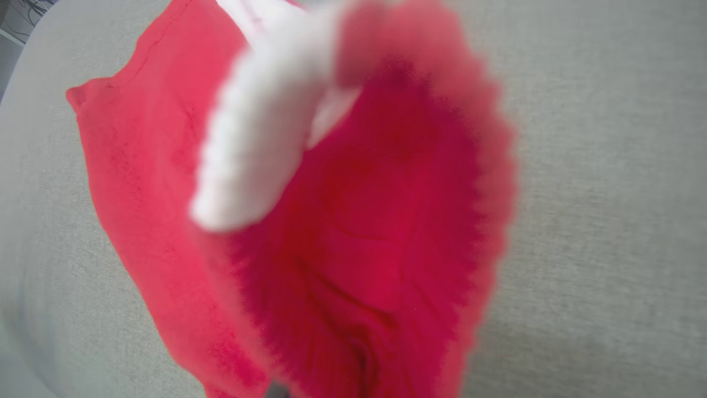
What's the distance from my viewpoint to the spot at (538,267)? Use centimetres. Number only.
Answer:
10.4
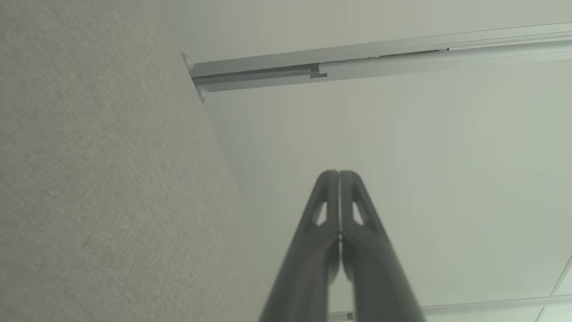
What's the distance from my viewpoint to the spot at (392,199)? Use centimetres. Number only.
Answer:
87.4
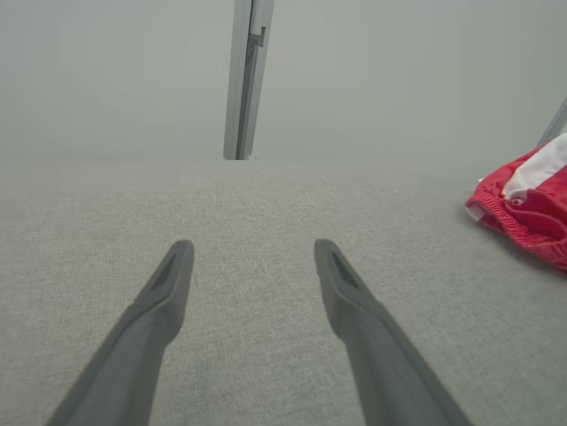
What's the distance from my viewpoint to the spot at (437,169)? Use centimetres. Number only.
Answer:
46.3
